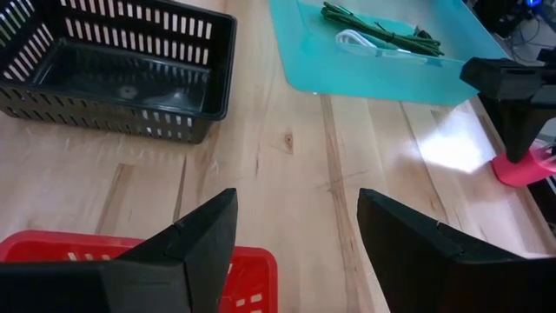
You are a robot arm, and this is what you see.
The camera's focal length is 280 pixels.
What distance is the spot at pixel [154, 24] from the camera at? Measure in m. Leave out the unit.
0.234

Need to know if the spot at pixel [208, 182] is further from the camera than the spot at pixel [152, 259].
Yes

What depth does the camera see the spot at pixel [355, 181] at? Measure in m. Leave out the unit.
0.249

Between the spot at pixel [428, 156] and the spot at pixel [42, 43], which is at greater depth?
spot at pixel [428, 156]

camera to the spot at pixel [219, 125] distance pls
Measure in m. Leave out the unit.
0.240

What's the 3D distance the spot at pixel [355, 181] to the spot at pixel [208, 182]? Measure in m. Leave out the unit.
0.126

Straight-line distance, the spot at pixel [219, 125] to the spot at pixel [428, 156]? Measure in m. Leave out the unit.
0.215

